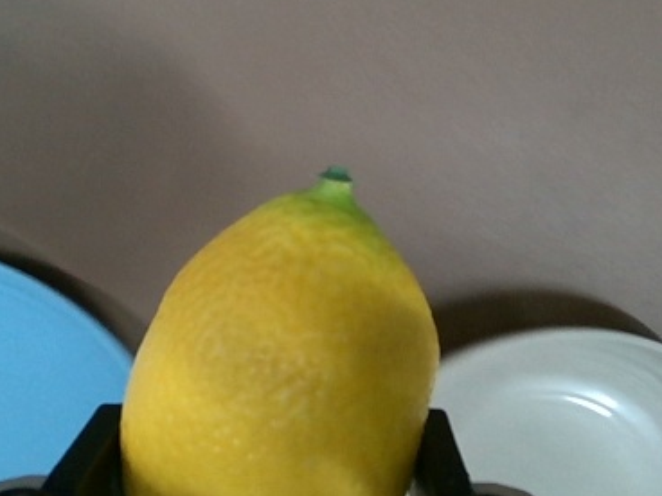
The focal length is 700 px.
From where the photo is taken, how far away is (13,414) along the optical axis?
10.55 inches

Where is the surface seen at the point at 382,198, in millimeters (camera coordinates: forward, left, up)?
(266, -19, 19)

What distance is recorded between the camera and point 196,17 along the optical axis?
239 millimetres

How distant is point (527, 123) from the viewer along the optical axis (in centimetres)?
26.3

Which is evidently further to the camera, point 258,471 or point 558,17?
point 558,17

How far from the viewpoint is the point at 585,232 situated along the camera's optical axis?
0.914ft

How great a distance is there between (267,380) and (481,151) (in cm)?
17.1

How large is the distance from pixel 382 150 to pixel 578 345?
0.11 metres

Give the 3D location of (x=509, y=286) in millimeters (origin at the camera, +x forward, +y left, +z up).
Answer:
(282, -71, -15)

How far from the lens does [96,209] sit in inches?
10.06

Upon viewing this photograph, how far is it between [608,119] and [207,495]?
0.21 m

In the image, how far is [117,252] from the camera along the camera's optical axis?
26.1cm

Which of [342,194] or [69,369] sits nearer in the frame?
[342,194]

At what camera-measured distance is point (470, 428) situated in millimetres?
294

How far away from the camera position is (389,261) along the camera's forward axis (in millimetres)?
136

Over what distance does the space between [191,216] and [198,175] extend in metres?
0.02

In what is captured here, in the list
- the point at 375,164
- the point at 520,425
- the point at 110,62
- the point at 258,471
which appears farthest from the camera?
the point at 520,425

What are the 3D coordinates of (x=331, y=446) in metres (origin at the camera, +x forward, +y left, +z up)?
(0.120, 0.000, -0.033)

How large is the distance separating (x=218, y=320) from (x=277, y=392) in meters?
0.02

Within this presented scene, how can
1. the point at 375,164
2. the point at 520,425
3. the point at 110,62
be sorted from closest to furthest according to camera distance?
the point at 110,62, the point at 375,164, the point at 520,425

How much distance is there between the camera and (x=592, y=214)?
277mm

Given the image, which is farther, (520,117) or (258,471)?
(520,117)

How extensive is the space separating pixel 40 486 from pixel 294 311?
54 mm
